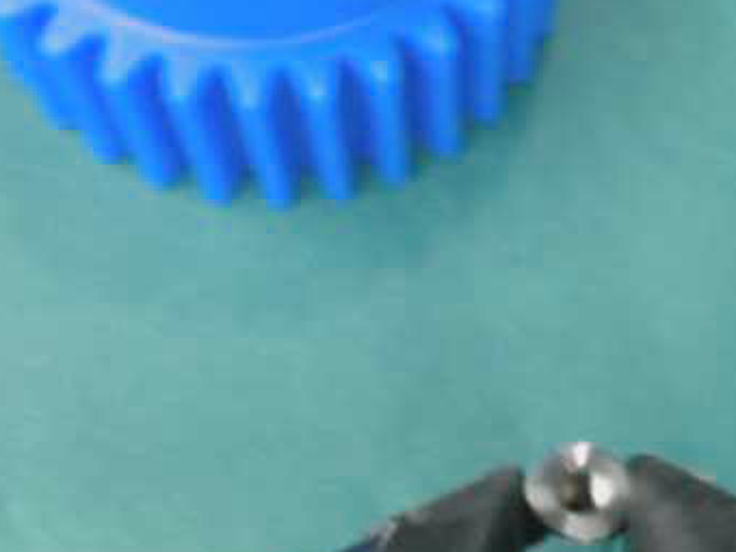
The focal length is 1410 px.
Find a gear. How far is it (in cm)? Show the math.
Position in the image: (278, 53)
Endpoints: (11, 63), (533, 63)
Apparent size = 533 - 11 = 522 px
True size ~ 7.4 cm
Distance = focal length * true size / apparent size = 1410 * 7.4 / 522 = 20.0 cm
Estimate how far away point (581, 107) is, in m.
0.22
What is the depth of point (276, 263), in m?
0.21
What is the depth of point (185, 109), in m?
0.19
